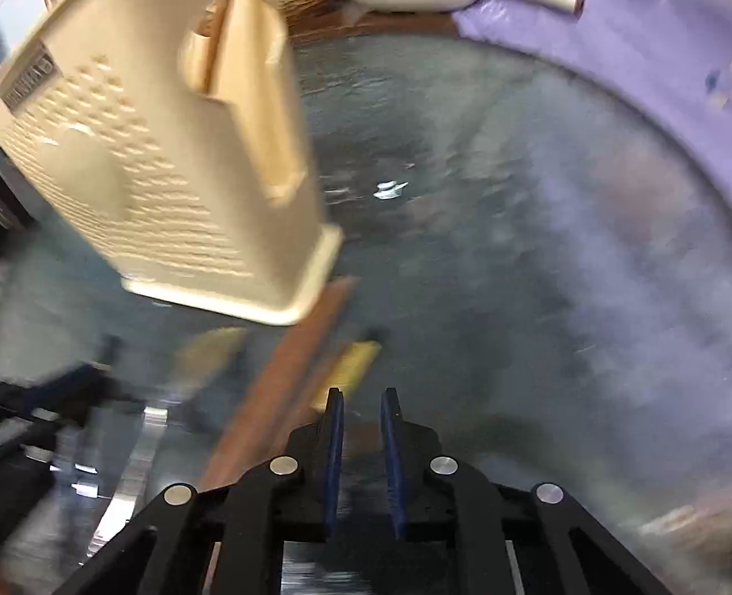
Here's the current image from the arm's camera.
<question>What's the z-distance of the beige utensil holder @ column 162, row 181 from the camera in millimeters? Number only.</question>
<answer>83</answer>
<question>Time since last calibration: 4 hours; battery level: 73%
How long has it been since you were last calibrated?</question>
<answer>It has been 4 hours since my last calibration.</answer>
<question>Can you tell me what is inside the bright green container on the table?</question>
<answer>The container is beige rather than green, and a brown stick-like item can be seen in it.</answer>
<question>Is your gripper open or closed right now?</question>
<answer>My gripper is slightly open, with a narrow gap between its fingertips.</answer>
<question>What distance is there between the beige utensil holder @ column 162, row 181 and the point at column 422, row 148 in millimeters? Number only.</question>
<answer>187</answer>
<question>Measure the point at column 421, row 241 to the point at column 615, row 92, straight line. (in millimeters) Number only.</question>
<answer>350</answer>
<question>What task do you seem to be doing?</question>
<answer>Handling utensils near a holder</answer>
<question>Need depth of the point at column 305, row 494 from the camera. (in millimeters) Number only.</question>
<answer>68</answer>
